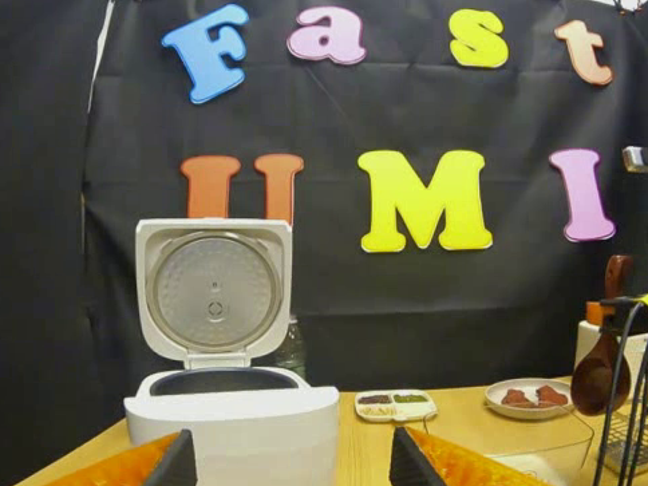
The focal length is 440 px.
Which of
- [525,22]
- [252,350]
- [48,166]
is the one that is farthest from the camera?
[525,22]

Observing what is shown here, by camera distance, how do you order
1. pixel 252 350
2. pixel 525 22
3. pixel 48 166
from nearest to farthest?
pixel 252 350 < pixel 48 166 < pixel 525 22

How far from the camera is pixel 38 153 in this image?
801mm

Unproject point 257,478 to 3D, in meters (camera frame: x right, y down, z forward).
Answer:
(-0.062, 0.256, 0.348)

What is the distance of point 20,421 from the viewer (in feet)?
2.194

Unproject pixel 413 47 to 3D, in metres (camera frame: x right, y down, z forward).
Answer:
(0.244, -0.600, 1.030)

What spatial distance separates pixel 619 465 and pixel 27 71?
137.1cm

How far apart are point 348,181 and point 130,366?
75.0 centimetres

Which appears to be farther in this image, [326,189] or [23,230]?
[326,189]

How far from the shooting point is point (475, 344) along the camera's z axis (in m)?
0.970

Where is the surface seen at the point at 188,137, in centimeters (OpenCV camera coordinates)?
(-34.9, -31.1, 103.4)

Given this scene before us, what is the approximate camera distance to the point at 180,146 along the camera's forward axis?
1030 mm

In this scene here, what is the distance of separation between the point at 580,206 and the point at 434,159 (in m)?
0.413

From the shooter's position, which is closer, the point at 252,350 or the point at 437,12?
the point at 252,350

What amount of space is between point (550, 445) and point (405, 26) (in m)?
1.159

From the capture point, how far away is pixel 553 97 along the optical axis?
0.987 m

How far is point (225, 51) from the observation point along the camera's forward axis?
3.423ft

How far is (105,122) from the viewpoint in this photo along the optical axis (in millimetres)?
990

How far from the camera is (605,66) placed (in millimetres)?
963

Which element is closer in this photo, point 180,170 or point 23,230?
point 23,230

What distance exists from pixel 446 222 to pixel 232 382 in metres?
0.661

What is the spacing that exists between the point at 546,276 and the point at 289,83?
2.815 feet

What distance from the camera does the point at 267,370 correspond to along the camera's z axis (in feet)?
1.925
